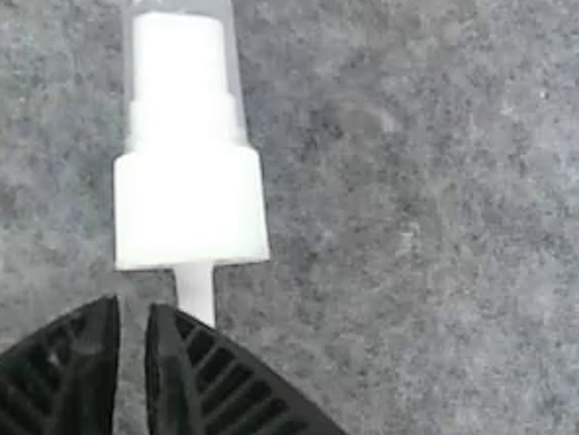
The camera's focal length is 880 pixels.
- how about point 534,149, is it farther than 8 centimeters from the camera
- yes
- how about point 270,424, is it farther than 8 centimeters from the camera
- yes
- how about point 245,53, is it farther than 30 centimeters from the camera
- no
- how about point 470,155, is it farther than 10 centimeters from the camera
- yes
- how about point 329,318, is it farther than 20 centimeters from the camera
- no
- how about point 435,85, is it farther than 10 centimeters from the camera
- yes
